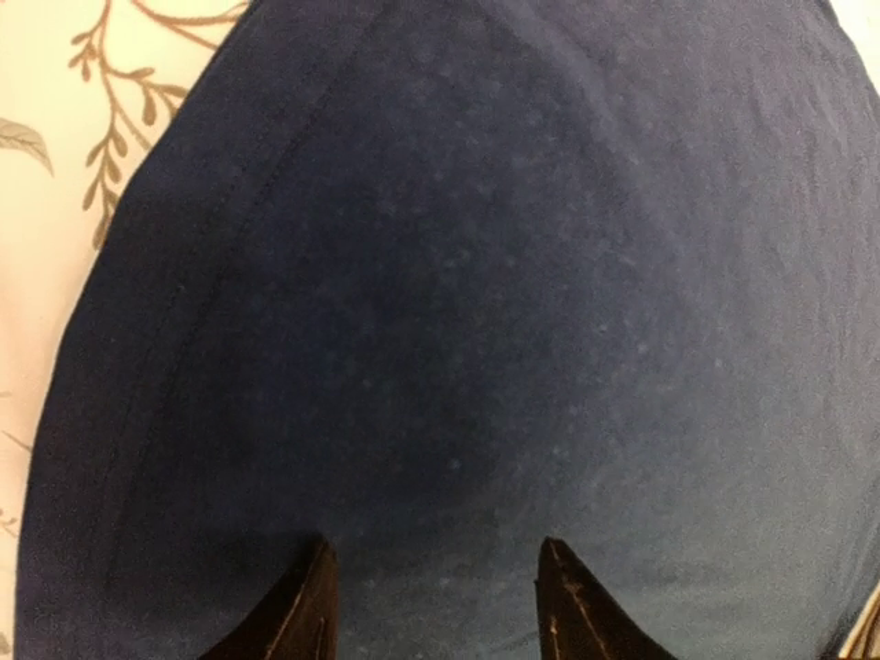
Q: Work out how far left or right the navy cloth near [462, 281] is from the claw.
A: Right 0.5 centimeters
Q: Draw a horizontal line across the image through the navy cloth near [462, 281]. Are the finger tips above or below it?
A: Below
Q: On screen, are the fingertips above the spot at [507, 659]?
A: Yes
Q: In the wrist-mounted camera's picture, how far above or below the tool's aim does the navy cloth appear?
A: Up 5.2 centimeters
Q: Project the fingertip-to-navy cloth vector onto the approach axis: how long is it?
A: 3.3 centimeters
